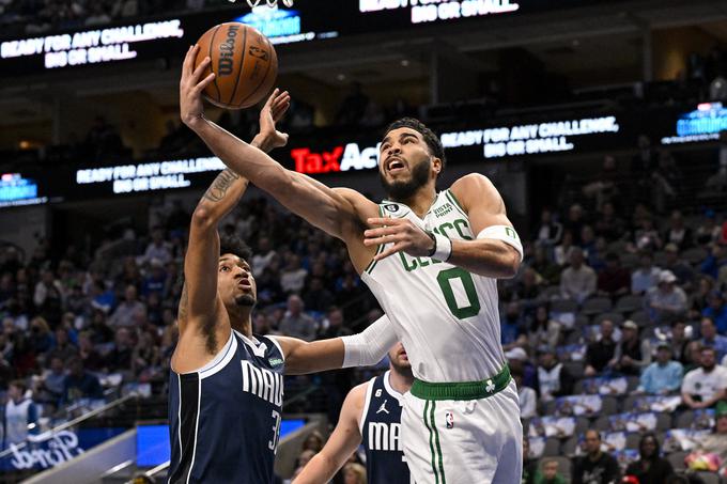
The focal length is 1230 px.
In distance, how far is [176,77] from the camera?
26281 mm

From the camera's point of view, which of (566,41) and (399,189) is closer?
(399,189)

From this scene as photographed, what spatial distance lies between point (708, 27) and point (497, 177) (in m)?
5.78

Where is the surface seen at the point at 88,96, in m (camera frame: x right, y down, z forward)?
(-6.26, -3.31, 28.00)

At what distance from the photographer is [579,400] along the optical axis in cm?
1327

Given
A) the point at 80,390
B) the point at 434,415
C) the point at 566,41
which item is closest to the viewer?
the point at 434,415

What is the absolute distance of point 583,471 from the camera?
11.5m

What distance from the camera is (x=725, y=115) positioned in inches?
682

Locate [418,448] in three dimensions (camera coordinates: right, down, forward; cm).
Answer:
(22, 81, 483)

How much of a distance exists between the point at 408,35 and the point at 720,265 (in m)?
9.04

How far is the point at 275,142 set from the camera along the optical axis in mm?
5434

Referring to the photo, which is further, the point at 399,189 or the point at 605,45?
the point at 605,45

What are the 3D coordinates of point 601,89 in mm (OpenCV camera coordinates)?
(4228, -2717, 21891)

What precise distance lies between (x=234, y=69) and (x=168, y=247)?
1665 centimetres

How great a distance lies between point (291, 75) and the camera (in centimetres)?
2572

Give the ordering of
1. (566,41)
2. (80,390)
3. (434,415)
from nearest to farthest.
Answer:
(434,415) → (80,390) → (566,41)

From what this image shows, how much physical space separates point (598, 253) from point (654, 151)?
9.70 ft

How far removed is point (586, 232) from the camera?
17.1 meters

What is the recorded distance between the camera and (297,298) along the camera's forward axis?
16.2 meters

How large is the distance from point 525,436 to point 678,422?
159cm

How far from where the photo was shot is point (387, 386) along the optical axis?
22.0 feet

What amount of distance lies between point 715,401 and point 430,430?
8045mm
